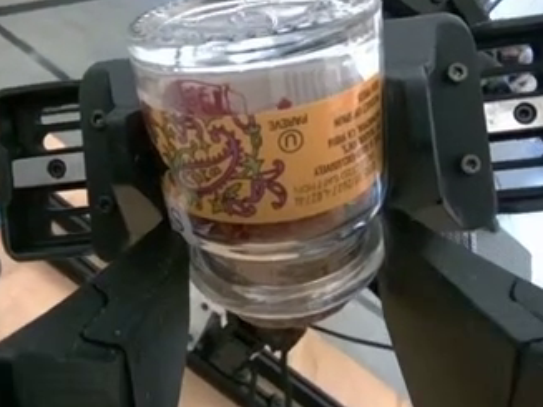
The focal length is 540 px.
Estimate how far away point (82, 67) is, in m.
2.646
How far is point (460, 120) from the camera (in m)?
0.127
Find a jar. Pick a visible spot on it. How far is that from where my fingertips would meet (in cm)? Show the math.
Where the fingertips would meet: at (278, 230), depth: about 11.0 cm
Jar: at (254, 55), depth: about 7.6 cm
Forward = object depth - fingertip depth = 7.6 - 11.0 = -3.4 cm
Right of the fingertips: about -0.6 cm
Down from the fingertips: about -3.0 cm
Distance = sqrt(forward^2 + right^2 + down^2) = sqrt((-3.4)^2 + (-0.6)^2 + (-3.0)^2) = 4.6 cm
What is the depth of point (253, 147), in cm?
8.1
